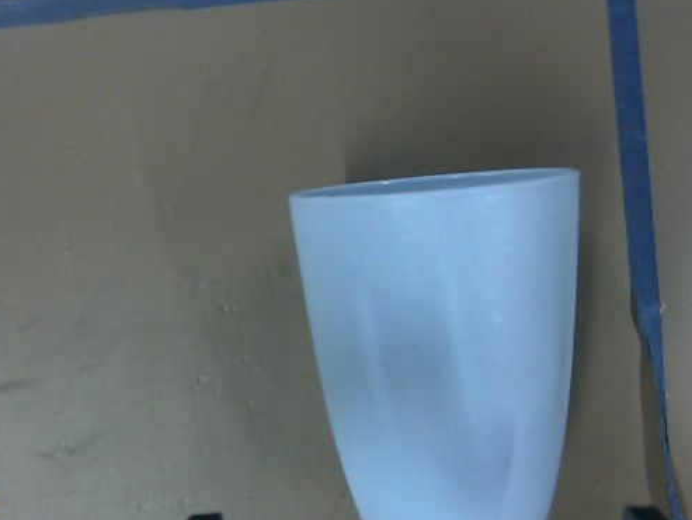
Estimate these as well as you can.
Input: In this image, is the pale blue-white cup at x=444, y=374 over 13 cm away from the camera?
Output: Yes
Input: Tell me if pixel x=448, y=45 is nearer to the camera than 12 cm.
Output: No
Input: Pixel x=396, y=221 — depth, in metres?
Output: About 0.162 m
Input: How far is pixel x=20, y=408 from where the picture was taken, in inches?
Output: About 8.6 in
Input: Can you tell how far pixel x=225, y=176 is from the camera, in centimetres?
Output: About 21.7 cm
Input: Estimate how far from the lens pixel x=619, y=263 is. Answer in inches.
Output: About 8.8 in
